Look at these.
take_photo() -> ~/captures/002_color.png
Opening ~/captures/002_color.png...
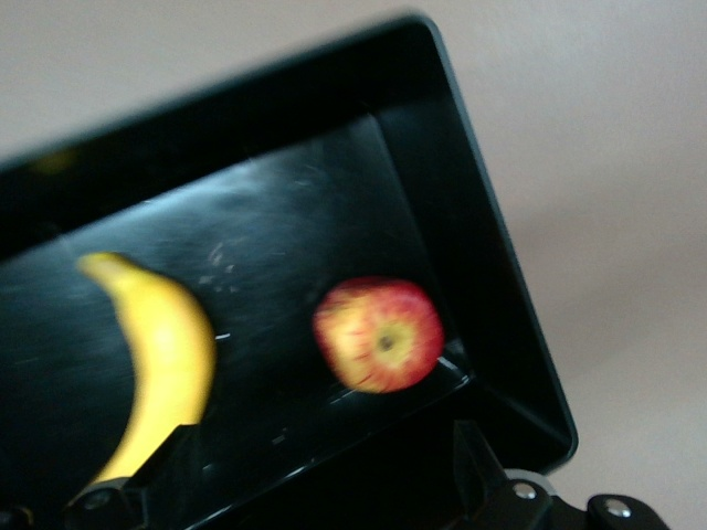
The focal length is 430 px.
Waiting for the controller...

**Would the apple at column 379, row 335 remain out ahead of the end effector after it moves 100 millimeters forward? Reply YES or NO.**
NO.

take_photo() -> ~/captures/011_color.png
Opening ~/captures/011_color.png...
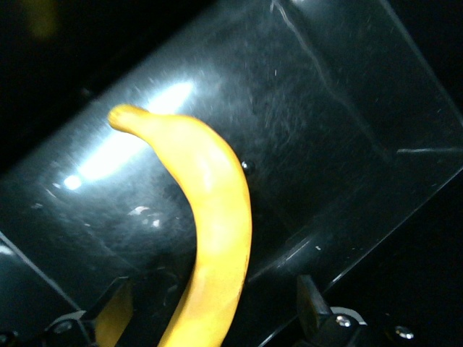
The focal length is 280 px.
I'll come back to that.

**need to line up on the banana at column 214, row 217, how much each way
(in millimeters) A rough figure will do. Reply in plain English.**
It needs 0 millimeters left and 40 millimeters up.

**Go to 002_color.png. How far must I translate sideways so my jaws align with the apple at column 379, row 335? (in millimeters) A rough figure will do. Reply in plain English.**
Estimate: 23 millimeters right.

